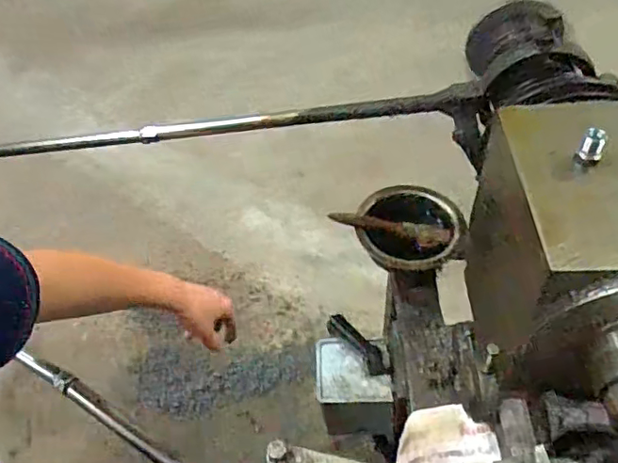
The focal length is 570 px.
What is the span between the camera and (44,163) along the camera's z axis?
186.1cm

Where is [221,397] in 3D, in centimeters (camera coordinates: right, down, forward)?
(-21.9, 41.7, 141.7)

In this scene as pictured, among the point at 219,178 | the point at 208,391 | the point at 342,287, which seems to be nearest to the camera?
the point at 208,391

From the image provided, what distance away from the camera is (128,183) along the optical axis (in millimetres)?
1885

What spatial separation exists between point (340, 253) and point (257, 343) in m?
0.42

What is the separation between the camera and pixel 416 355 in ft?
2.28

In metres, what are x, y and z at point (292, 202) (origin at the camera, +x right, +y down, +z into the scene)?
(-0.053, -0.092, 1.811)

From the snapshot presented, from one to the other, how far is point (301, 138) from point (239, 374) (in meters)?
0.73

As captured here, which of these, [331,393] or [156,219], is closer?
[331,393]

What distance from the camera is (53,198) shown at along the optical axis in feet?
6.10

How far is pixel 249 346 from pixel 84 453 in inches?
18.58

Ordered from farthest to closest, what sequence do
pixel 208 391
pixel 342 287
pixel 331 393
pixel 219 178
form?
pixel 219 178, pixel 342 287, pixel 208 391, pixel 331 393

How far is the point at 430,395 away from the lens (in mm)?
661

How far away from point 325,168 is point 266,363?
0.63 metres

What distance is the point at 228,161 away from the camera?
5.986 feet

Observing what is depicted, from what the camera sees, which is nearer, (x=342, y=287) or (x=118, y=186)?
(x=342, y=287)

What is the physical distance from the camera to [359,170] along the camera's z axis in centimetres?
173.0

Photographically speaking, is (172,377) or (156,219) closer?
(172,377)

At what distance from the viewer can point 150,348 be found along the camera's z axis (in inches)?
57.99

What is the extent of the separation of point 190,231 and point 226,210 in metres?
0.14

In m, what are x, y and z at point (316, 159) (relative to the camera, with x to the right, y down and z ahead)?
(0.021, -0.222, 1.759)

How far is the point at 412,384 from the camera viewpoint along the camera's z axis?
67.8cm

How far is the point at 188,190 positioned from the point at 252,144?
0.888 feet
